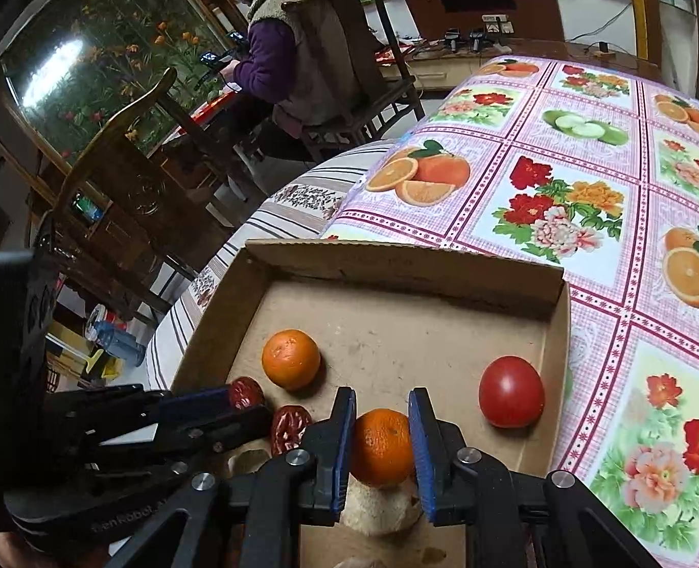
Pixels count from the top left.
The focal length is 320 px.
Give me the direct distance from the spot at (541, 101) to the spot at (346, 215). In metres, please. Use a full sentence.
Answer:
The estimated distance from the spot at (346, 215) to the spot at (541, 101) is 0.244 meters.
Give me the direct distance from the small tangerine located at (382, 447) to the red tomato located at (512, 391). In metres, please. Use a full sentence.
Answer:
The estimated distance from the red tomato located at (512, 391) to the small tangerine located at (382, 447) is 0.059 meters.
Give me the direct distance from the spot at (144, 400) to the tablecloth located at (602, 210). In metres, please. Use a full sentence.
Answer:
The estimated distance from the tablecloth located at (602, 210) to the spot at (144, 400) is 0.314 meters.
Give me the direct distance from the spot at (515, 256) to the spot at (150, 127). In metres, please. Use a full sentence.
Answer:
The estimated distance from the spot at (150, 127) to the spot at (515, 256) is 2.951 meters.
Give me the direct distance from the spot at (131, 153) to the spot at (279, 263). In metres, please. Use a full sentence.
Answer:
The estimated distance from the spot at (279, 263) to the spot at (131, 153) is 0.607 meters.
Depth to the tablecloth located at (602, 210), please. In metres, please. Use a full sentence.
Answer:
The camera's distance to the tablecloth located at (602, 210) comes out to 0.161 meters.
